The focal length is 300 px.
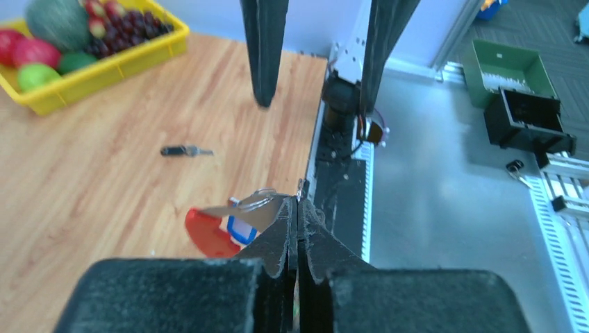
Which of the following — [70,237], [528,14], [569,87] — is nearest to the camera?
[70,237]

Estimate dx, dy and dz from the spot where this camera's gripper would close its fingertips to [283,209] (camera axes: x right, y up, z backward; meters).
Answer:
(-0.005, 0.001, 0.025)

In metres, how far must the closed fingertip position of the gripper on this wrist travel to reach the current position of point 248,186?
0.42

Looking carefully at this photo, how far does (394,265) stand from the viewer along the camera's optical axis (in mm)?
501

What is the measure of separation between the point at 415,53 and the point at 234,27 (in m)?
0.51

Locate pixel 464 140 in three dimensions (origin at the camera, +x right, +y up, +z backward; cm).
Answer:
(37.8, 6.7, -68.7)

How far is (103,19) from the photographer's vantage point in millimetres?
640

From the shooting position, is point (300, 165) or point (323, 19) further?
point (323, 19)

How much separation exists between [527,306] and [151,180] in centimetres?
67.8

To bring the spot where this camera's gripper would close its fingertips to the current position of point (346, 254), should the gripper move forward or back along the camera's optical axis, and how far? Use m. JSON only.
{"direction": "back", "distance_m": 0.068}

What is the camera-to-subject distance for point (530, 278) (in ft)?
1.70

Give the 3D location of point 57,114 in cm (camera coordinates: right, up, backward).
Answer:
(-48.7, 11.0, -59.6)

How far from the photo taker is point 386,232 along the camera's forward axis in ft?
1.75

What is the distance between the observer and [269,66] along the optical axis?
0.416 ft

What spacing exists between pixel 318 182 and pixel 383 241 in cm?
15.9

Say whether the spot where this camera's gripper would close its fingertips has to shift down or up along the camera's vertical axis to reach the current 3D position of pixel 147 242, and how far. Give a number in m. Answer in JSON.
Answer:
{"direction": "down", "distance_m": 0.099}

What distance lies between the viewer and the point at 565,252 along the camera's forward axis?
55.2 centimetres

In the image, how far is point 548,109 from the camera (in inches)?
27.37

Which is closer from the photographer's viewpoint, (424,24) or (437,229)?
(437,229)

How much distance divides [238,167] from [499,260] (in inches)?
19.85

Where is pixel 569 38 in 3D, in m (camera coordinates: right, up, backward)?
(2.533, 1.230, -2.792)

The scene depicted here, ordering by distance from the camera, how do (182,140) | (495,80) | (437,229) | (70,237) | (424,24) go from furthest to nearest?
(495,80), (424,24), (182,140), (437,229), (70,237)

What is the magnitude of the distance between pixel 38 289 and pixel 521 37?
3576 millimetres

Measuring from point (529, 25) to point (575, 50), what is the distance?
448 mm

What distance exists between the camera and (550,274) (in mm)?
527

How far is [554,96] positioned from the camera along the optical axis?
2.323ft

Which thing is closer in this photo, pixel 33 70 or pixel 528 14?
pixel 33 70
